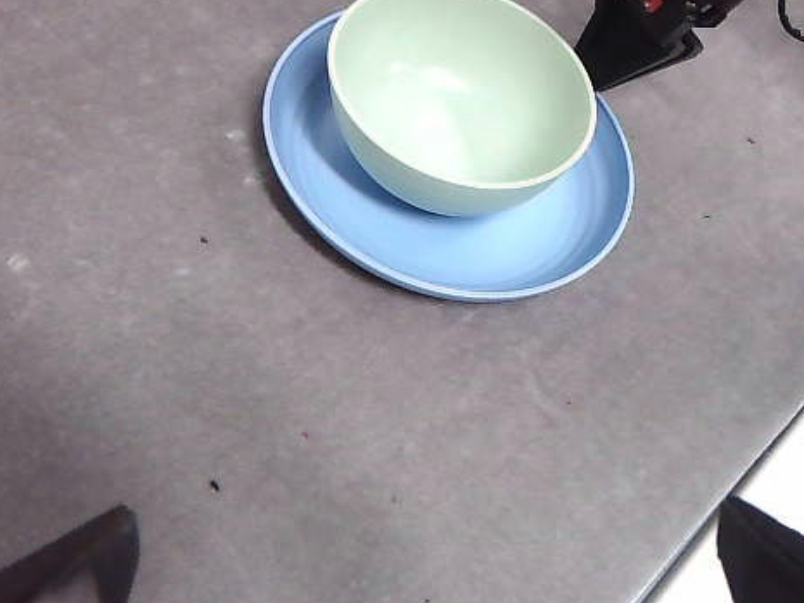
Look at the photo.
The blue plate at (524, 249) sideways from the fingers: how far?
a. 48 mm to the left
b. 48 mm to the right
b
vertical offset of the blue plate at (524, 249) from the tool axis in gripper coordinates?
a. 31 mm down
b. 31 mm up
a
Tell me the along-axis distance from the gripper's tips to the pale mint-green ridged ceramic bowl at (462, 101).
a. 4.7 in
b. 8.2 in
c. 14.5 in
c
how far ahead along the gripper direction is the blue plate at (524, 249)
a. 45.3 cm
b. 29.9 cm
b
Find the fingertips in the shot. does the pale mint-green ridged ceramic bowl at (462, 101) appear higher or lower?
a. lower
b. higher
b
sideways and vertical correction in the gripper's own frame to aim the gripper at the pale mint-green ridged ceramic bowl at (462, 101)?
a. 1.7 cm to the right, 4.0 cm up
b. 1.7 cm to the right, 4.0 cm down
a
